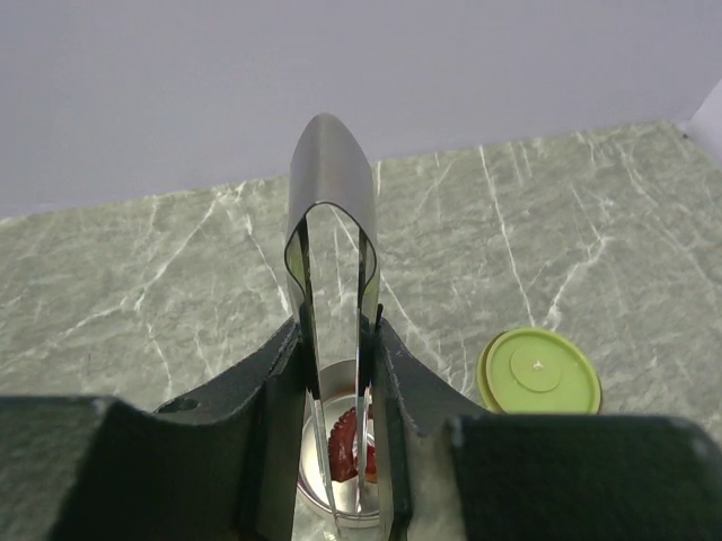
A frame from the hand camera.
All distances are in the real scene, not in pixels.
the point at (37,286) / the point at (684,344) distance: 666 millimetres
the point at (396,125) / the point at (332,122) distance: 441 millimetres
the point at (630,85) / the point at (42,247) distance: 775 millimetres
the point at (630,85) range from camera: 614 millimetres
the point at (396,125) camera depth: 559 millimetres
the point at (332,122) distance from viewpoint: 144 millimetres
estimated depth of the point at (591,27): 523 millimetres
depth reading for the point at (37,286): 445 millimetres
